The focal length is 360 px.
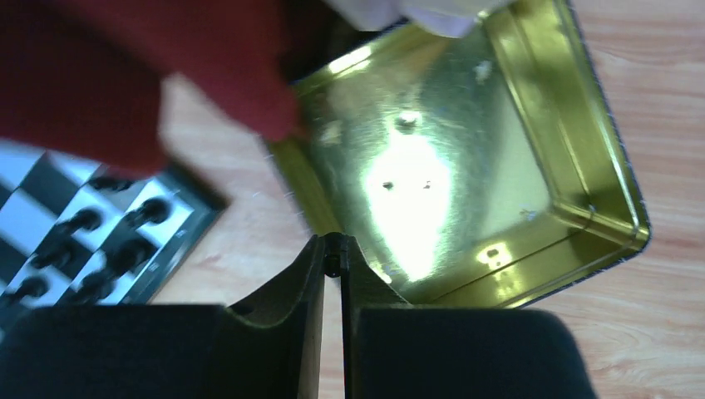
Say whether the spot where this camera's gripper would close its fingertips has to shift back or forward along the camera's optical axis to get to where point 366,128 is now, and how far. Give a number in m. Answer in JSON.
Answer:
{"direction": "forward", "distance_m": 0.089}

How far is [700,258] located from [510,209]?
0.14 meters

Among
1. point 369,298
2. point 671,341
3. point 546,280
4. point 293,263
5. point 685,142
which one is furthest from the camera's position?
point 671,341

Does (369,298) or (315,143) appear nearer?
(369,298)

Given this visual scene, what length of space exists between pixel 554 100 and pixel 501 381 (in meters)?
0.24

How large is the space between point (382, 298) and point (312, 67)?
5.42 inches

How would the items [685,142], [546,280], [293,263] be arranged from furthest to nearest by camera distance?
[685,142], [546,280], [293,263]

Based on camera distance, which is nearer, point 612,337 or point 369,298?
point 369,298

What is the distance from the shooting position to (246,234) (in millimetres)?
252

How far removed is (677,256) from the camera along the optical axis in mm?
252

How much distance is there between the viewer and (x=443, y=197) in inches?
9.62

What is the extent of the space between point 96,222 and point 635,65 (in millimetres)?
365

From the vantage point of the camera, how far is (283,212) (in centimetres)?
24.9

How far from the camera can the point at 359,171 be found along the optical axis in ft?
0.80

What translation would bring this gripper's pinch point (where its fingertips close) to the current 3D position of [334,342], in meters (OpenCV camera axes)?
(0.004, -0.001, -0.104)

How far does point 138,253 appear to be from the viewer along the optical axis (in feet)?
0.77

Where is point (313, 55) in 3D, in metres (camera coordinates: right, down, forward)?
(-0.019, -0.073, 0.182)

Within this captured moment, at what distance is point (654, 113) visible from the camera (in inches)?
9.23

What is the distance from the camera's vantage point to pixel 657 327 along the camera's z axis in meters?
0.26

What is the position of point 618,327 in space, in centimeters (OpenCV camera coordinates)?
(20.0, 9.7, 26.3)

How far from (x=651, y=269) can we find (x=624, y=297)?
2.7 cm

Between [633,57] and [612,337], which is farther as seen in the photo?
[612,337]

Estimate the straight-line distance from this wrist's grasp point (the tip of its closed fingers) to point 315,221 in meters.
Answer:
0.07

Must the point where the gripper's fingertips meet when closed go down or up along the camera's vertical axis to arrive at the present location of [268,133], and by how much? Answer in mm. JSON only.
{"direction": "up", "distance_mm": 47}

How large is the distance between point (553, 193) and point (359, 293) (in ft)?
0.69

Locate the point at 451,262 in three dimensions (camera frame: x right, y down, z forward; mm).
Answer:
(73, 46, 252)

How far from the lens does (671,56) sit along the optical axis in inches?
8.97
